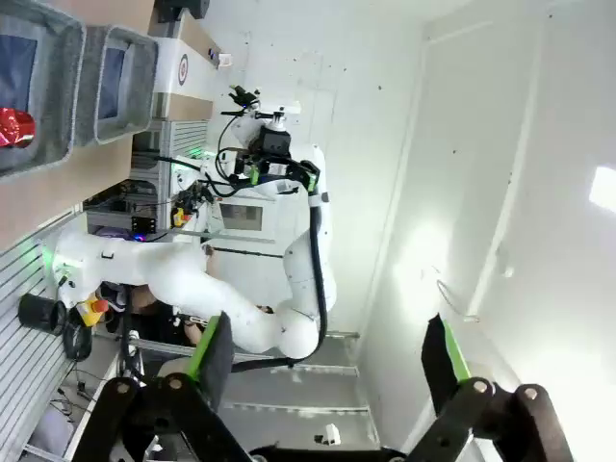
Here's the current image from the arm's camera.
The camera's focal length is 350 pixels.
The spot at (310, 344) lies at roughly 0.8 meters from the camera.
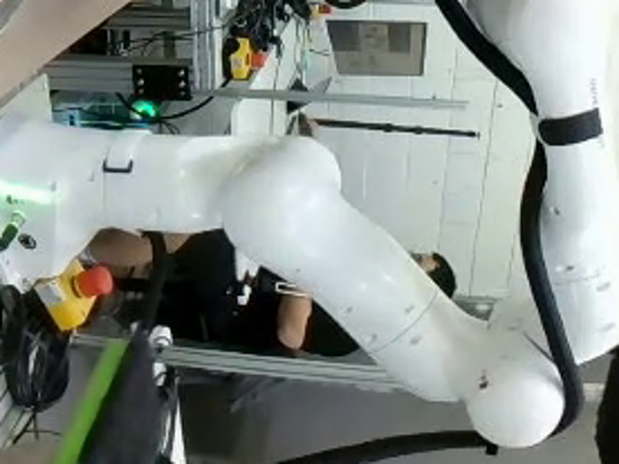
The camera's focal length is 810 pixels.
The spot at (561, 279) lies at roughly 0.7 meters from the camera.
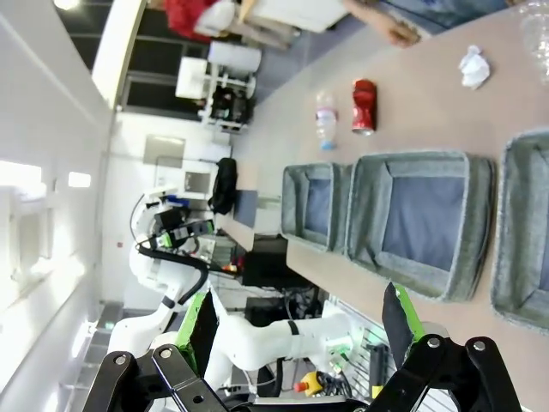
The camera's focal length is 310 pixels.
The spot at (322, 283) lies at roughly 0.9 meters from the camera.
